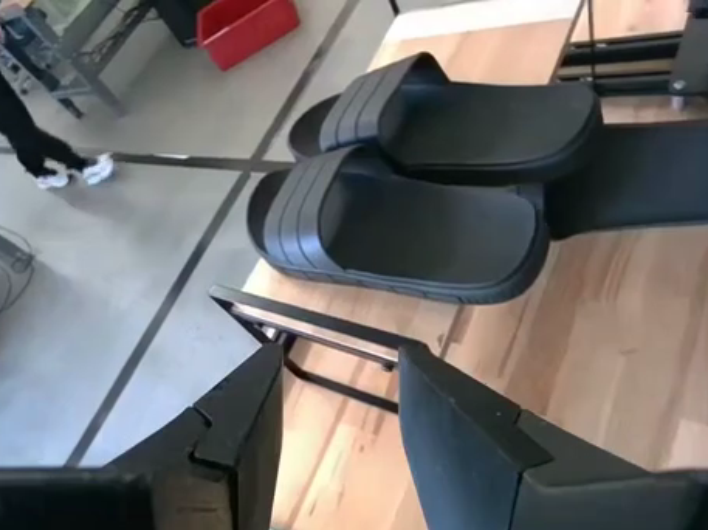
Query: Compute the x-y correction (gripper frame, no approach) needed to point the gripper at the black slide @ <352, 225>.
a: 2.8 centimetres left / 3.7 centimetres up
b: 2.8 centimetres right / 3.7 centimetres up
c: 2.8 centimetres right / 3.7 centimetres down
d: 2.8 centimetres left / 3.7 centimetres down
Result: c
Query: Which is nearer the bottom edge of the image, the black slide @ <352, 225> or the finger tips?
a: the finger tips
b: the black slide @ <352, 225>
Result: a
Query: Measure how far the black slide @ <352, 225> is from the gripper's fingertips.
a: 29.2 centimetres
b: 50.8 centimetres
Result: a
